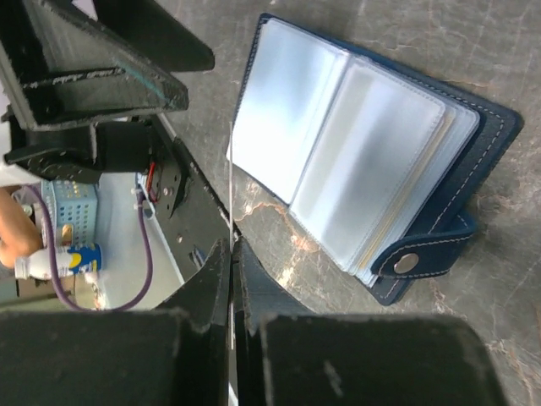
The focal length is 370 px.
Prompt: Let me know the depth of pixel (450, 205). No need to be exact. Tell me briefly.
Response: I'd say 0.16m.

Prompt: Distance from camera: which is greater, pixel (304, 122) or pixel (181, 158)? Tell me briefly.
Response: Pixel (181, 158) is the more distant one.

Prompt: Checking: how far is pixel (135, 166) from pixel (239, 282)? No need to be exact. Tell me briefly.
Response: Close to 0.36m.

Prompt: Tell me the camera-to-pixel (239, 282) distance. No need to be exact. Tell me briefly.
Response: Somewhere near 0.10m.

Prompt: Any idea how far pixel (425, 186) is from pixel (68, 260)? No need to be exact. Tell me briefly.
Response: My estimate is 0.73m.

